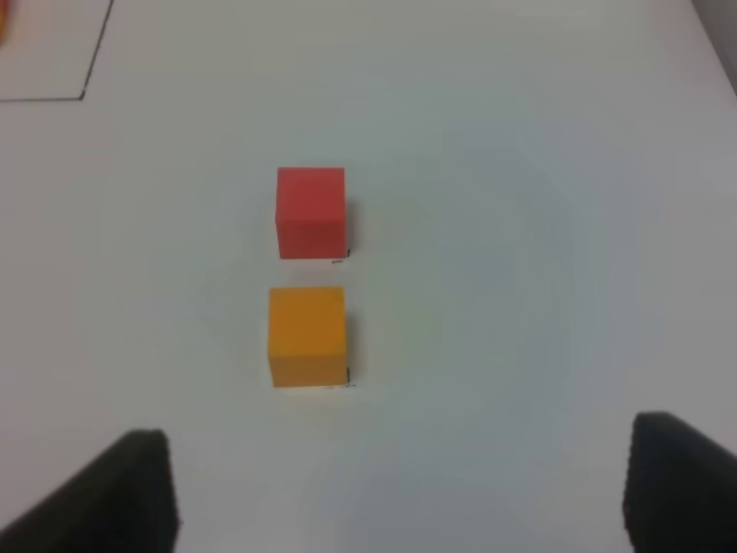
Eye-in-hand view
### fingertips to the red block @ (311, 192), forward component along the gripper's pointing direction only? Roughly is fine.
31 centimetres.

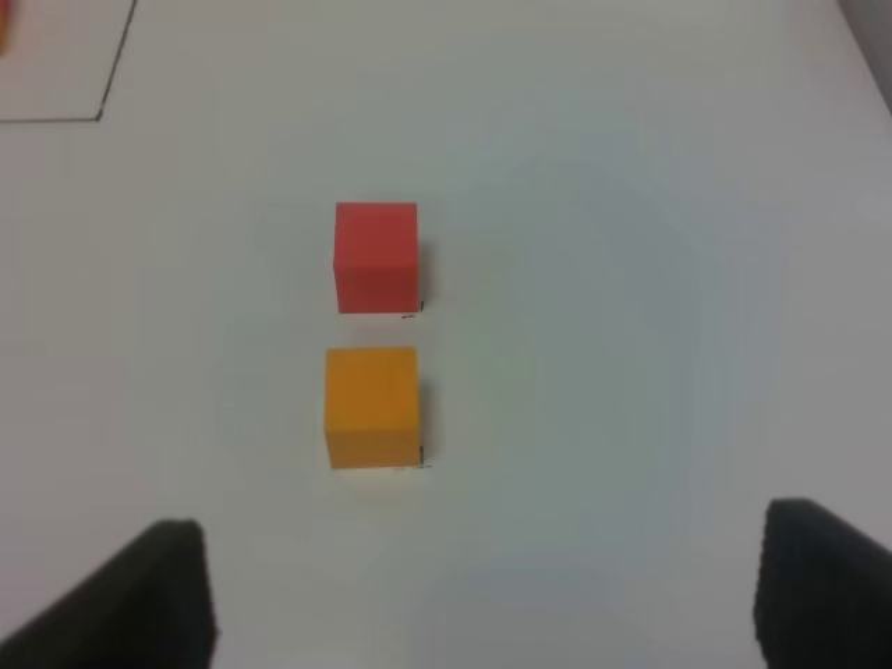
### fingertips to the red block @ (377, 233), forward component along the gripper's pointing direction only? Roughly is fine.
31 centimetres.

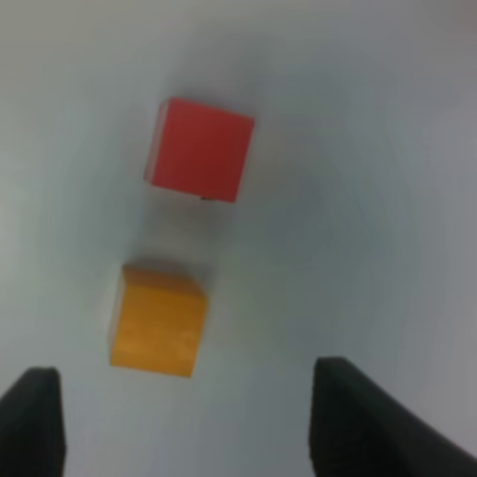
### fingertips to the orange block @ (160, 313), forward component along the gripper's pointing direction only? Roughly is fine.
15 centimetres.

